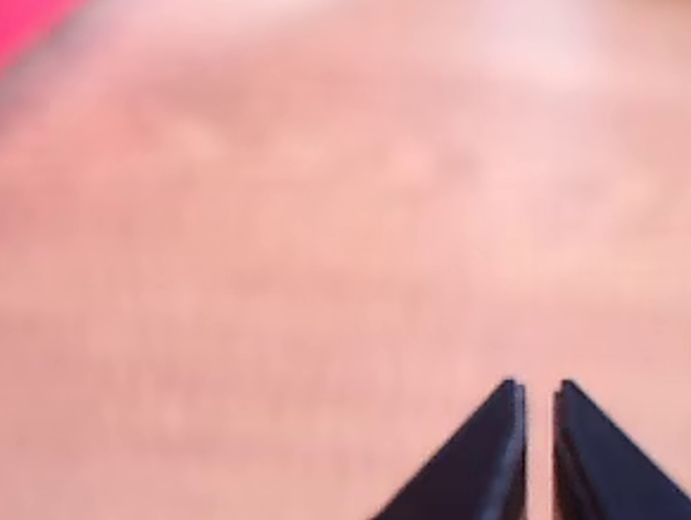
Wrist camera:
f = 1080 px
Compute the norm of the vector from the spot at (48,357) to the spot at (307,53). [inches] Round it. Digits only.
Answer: 6
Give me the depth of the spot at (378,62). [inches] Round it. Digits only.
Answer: 15
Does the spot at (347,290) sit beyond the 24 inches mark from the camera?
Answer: no
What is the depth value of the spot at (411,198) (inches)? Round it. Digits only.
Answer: 13
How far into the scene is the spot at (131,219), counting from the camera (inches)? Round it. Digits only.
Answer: 12
